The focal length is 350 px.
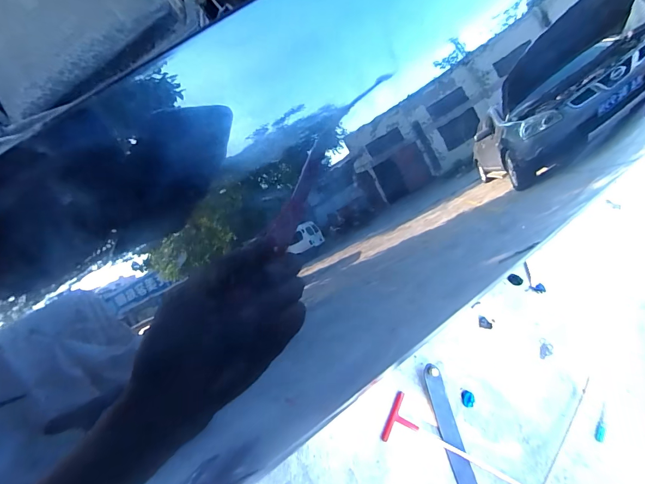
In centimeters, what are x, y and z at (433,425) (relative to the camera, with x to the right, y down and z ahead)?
(30.7, 50.9, 96.3)

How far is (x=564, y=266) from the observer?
123.0 cm

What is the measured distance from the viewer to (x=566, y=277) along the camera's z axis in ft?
3.996

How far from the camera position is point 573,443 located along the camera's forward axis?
1.026m

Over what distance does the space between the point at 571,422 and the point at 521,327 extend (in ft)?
0.997

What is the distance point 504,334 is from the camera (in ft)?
3.608

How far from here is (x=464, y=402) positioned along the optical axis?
100.7 cm

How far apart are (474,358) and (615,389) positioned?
0.504 m

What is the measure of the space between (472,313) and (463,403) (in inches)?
10.53

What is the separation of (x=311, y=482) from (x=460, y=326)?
1.998 feet

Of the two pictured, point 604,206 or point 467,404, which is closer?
point 467,404

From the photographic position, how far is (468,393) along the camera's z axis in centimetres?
102.1

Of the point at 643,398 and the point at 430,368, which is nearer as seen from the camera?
the point at 430,368

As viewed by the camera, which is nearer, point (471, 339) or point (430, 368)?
point (430, 368)

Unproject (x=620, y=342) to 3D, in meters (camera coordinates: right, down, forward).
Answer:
(1.020, 0.344, 1.192)

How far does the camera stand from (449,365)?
1.034 metres

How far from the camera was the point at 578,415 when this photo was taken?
3.523ft

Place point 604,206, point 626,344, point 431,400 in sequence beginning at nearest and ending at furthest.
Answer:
point 431,400
point 626,344
point 604,206

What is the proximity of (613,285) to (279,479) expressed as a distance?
128.9 centimetres

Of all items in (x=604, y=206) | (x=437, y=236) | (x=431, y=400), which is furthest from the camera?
(x=604, y=206)

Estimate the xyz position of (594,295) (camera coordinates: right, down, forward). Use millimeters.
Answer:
(956, 189, 1224)

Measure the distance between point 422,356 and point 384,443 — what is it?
0.848 feet

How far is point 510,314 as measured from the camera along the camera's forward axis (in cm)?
112.3
